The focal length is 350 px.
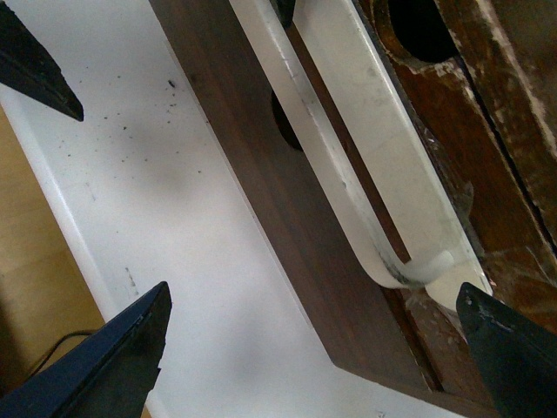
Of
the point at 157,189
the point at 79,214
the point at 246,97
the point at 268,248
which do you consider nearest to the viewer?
the point at 246,97

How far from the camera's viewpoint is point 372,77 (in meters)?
0.128

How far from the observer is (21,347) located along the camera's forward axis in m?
0.820

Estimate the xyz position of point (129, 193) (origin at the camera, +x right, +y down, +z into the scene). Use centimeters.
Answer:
(-10.8, -1.4, 24.9)

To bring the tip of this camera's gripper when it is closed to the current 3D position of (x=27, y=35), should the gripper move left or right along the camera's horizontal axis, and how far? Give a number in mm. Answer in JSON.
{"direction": "left", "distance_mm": 88}

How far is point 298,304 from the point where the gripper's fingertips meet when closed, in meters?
0.190

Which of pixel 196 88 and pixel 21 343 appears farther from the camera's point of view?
pixel 21 343

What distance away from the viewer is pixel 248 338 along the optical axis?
26.2 cm

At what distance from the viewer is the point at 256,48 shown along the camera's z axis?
0.127m

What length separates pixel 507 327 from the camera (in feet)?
0.264

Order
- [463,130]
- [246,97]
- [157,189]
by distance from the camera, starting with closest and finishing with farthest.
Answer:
1. [463,130]
2. [246,97]
3. [157,189]

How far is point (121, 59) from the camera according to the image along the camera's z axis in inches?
10.49

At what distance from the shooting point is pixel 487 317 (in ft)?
0.284

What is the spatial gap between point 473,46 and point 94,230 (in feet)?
0.771

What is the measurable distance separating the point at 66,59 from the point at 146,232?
0.458 feet

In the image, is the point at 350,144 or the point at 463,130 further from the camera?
the point at 350,144

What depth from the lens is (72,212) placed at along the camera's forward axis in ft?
0.763

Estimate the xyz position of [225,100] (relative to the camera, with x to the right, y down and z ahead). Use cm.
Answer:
(-3.6, -7.7, 23.7)

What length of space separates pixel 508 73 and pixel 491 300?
63mm

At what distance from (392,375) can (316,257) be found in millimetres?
83

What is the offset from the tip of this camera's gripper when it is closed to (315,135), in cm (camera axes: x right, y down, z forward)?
(0.5, -4.9, 2.0)

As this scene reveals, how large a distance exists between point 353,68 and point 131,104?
0.193 metres

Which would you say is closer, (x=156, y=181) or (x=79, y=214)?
(x=79, y=214)

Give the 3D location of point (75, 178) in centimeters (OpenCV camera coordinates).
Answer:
(-14.0, -2.4, 23.7)

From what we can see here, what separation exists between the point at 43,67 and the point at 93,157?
14.3cm

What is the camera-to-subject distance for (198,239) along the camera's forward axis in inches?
10.32

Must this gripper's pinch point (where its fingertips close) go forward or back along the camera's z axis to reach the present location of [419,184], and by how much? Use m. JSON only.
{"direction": "forward", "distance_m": 0.030}
